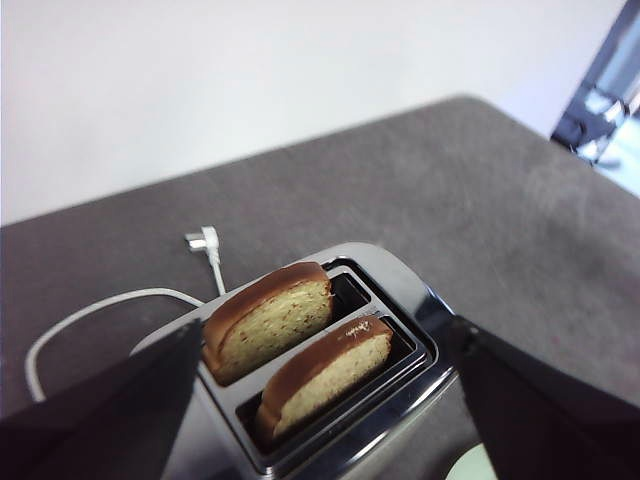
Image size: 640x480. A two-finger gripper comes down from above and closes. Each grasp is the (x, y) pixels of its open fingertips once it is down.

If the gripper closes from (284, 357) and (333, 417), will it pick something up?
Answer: Yes

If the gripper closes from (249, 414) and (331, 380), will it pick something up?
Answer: No

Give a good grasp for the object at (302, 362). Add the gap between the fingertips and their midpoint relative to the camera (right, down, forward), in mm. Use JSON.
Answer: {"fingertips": [[331, 427], [333, 323]], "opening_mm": 77, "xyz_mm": [4, 89, 309]}

